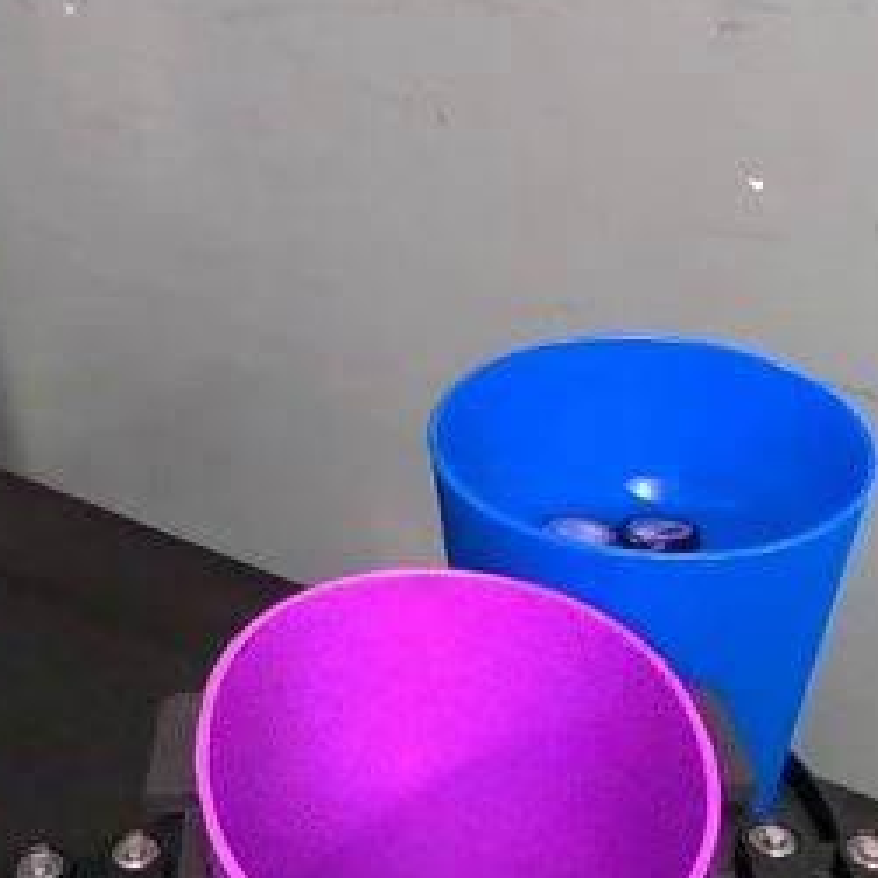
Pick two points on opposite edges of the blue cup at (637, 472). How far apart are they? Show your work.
Actual size ~ 6.5 cm
Edge pixels: (494, 359), (823, 619)
Size in pixels = sqrt((823 - 494)**2 + (619 - 359)**2) = 419 px
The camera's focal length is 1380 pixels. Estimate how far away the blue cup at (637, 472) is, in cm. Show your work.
Depth = focal length * actual size / size in pixels = 1380 * 6.5 / 419 = 21.4 cm
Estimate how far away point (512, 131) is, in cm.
64.9
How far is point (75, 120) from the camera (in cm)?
82.9
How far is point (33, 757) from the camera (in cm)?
38.7
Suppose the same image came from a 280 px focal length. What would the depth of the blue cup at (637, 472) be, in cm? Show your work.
Depth = focal length * actual size / size in pixels = 280 * 6.5 / 419 = 4.3 cm
